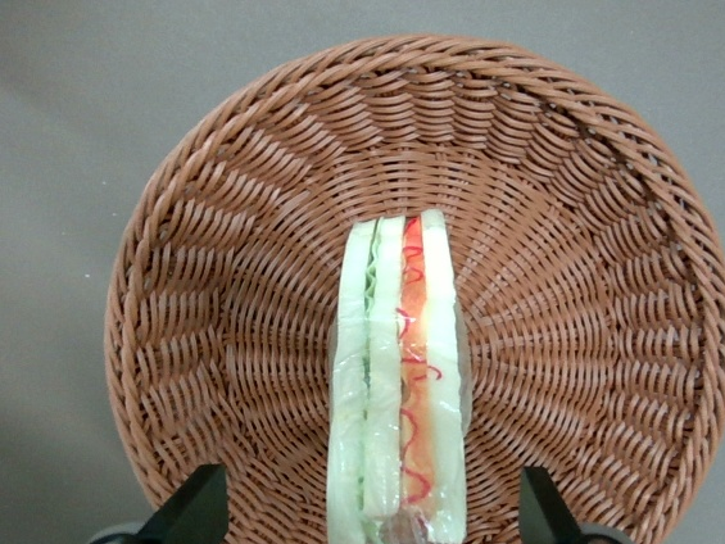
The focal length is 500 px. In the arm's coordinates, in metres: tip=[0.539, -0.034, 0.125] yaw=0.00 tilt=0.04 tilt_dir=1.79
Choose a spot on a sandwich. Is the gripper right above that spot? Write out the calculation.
Sandwich: pixel (394, 386)
Spot straight below the gripper: (378, 467)
Gap right in the picture: about 0.005 m
Gap up in the picture: about 0.022 m
Picture right, in the arm's axes = (cos(yaw), sin(yaw)) = (cos(0.00), sin(0.00)) = (1.000, 0.000)
Picture up, in the arm's axes = (-sin(yaw), cos(yaw)) = (0.000, 1.000)
Move = gap right * picture right + gap up * picture up = 0.005 * (1.000, 0.000) + 0.022 * (0.000, 1.000) = (0.005, 0.022) m
New position = tip + move = (0.539, -0.034) + (0.005, 0.022) = (0.544, -0.012) m
Distance to move = sqrt(0.005^2 + 0.022^2) = 0.023 m
Lined up (within 0.02 m)? 0.023 >= 0.02, so no
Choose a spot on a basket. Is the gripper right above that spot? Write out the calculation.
Basket: pixel (603, 322)
Spot straight below the gripper: (378, 467)
Gap right in the picture: about 0.114 m
Gap up in the picture: about 0.032 m
Picture right, in the arm's axes = (cos(yaw), sin(yaw)) = (cos(0.00), sin(0.00)) = (1.000, 0.000)
Picture up, in the arm's axes = (-sin(yaw), cos(yaw)) = (0.000, 1.000)
Move = gap right * picture right + gap up * picture up = 0.114 * (1.000, 0.000) + 0.032 * (0.000, 1.000) = (0.114, 0.032) m
New position = tip + move = (0.539, -0.034) + (0.114, 0.032) = (0.653, -0.002) m
Distance to move = sqrt(0.114^2 + 0.032^2) = 0.118 m
Lined up (within 0.02 m)? 0.118 >= 0.02, so no
